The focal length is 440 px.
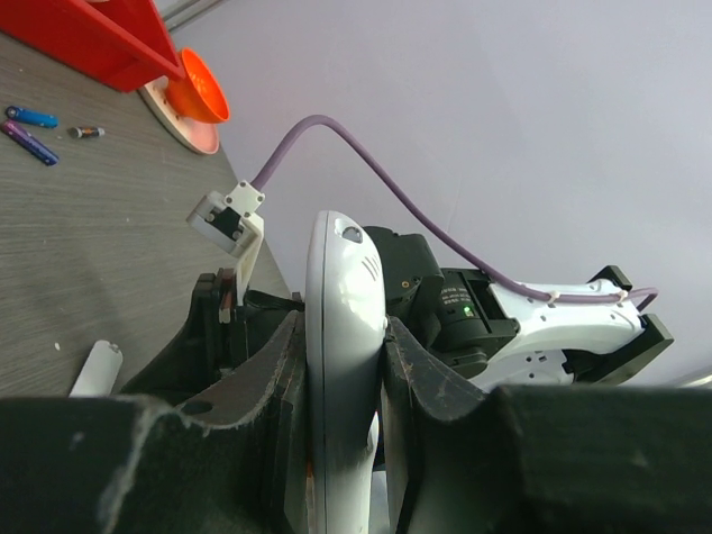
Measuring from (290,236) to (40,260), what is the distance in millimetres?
523

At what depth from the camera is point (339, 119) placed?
0.801 metres

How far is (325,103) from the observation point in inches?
31.61

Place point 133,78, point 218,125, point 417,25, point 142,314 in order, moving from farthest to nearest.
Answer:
point 218,125 → point 417,25 → point 133,78 → point 142,314

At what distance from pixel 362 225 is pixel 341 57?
11.96 inches

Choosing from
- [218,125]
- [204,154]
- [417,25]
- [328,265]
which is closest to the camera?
[328,265]

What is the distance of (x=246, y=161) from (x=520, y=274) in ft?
1.789

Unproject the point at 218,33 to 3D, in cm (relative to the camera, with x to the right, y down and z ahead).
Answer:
(-25.8, -43.8, 82.2)

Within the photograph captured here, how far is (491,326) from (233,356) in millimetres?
185

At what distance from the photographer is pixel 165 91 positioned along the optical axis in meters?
0.621

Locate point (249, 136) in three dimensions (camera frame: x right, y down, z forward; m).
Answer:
(-0.198, -0.243, 0.822)

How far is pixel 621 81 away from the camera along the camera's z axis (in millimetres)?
734

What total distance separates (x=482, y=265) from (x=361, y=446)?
0.289 metres

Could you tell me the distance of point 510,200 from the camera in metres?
0.782

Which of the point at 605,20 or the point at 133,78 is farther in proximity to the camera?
the point at 605,20

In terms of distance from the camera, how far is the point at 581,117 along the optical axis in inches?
29.51

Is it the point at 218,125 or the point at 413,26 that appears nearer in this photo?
the point at 413,26

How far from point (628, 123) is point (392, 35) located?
0.432m

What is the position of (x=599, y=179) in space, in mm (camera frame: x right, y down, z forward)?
(421, -152, 758)

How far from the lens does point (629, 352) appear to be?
427 mm

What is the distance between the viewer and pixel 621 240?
2.509ft

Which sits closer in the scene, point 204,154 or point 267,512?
point 267,512

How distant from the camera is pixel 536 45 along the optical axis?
2.447 ft
